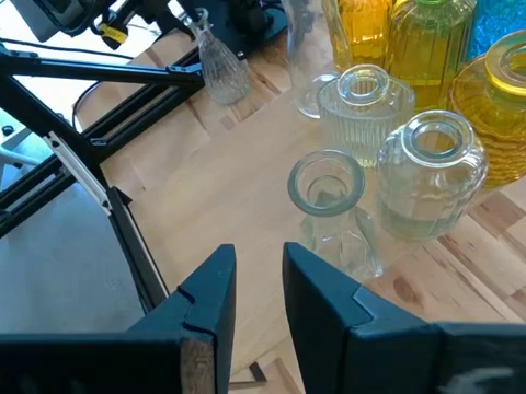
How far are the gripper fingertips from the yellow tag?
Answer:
42 centimetres
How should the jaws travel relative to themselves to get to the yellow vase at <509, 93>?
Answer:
Right: 15 centimetres, up: 4 centimetres, forward: 11 centimetres
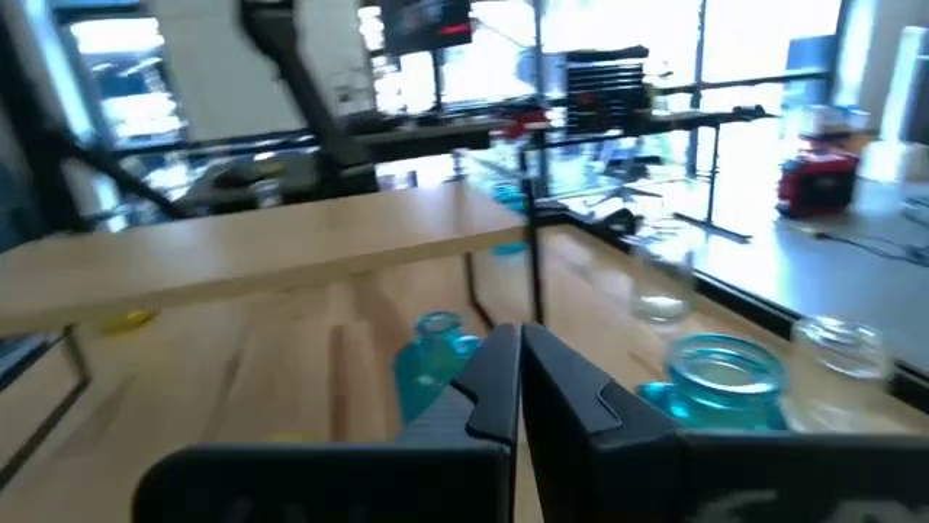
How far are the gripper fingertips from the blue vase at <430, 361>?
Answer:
18 centimetres
